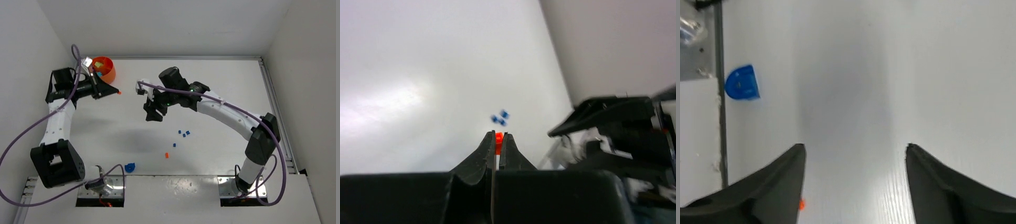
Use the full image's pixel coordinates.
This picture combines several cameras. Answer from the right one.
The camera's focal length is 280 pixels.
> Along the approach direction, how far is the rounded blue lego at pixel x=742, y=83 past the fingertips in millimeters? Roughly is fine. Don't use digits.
one hundred eighty-six millimetres
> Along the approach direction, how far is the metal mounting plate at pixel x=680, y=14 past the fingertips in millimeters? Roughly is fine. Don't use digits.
two hundred forty millimetres
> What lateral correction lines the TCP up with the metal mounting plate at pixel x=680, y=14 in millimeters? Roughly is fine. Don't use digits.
left: two hundred twenty-four millimetres
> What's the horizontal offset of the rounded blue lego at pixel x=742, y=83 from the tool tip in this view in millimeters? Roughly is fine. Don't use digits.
left: one hundred fifty-three millimetres
